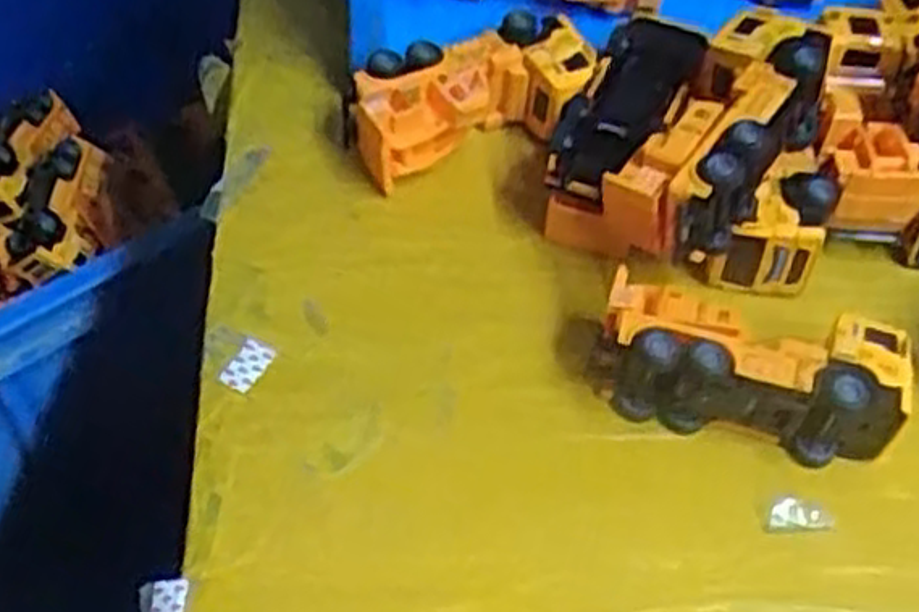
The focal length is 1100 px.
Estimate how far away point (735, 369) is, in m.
0.359
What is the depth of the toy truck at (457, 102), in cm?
44.7
